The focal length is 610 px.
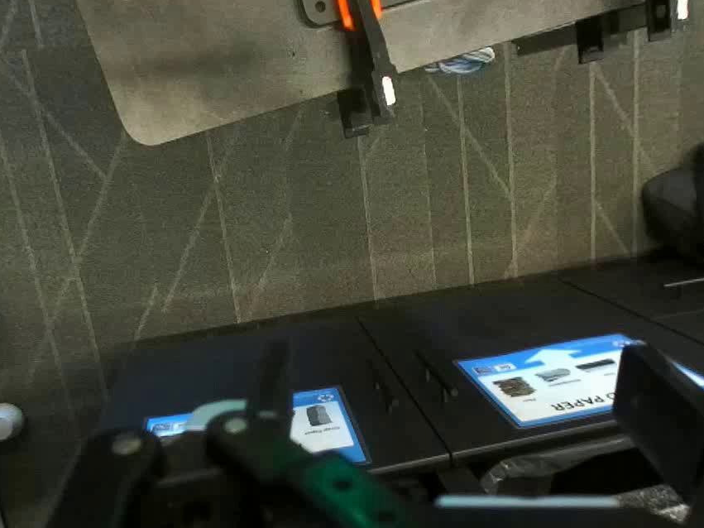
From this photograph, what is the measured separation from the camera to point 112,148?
1185 mm

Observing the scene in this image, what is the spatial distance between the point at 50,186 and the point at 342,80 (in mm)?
945

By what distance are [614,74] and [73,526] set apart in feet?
4.730

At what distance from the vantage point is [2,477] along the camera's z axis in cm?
131.6

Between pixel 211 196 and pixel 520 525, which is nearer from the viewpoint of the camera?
pixel 520 525

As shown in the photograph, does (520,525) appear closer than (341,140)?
Yes

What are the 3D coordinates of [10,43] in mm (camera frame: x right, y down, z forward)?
(-627, -405, 1113)

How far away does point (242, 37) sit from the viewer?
42.3 cm

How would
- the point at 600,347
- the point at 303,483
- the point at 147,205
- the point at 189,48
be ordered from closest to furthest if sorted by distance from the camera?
the point at 303,483 → the point at 189,48 → the point at 600,347 → the point at 147,205

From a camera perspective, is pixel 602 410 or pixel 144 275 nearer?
pixel 602 410

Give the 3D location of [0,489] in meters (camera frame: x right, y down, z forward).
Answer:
(-0.781, 0.501, 1.321)

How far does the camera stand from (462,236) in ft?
4.409

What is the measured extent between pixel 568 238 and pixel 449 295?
1.023 ft

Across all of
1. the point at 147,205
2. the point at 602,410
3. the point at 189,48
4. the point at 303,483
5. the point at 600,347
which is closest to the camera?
the point at 303,483

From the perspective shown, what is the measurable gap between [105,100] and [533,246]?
0.946 m

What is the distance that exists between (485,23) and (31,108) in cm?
98.7

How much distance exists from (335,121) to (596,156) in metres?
0.587

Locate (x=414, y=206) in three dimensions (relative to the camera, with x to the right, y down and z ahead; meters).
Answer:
(0.133, -0.124, 1.313)

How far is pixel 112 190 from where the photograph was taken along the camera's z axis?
1.204 meters

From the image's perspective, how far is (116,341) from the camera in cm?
128.3

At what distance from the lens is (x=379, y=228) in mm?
1311

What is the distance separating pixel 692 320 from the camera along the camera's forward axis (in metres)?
1.008

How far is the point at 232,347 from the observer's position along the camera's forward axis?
1.175 m
